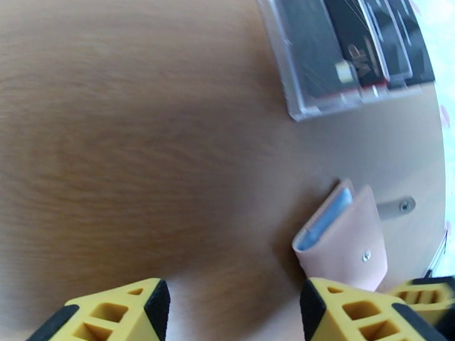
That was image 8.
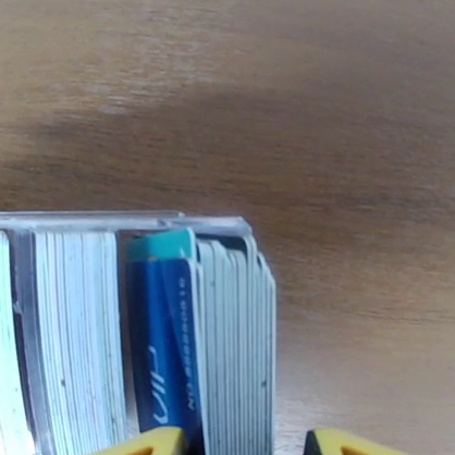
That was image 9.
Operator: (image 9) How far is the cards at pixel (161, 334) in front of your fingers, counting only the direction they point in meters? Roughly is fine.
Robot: 0.02 m
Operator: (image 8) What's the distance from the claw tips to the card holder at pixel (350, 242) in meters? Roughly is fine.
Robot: 0.11 m
